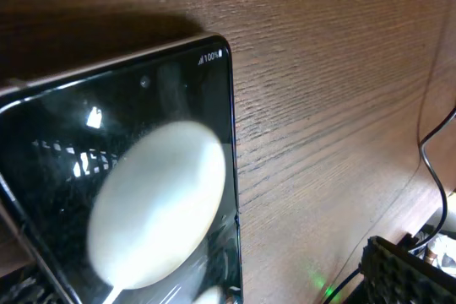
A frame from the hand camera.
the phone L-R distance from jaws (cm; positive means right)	-4.0
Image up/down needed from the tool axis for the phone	up
